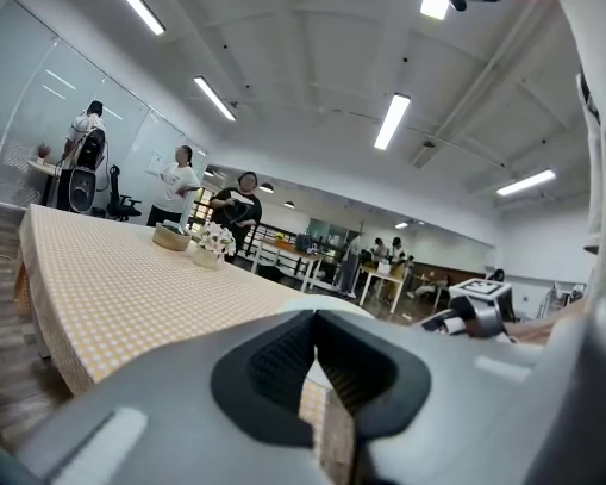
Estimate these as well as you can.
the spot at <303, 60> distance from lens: 207 centimetres
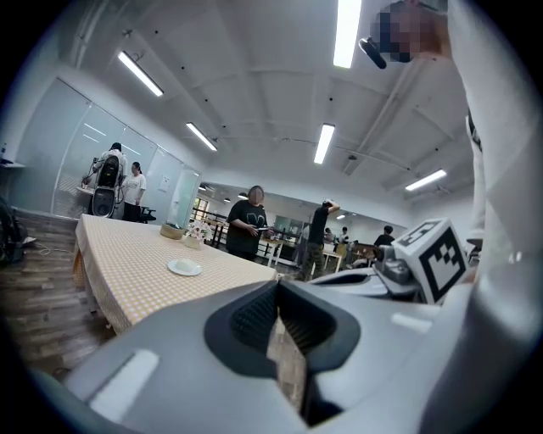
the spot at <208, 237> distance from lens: 85 centimetres
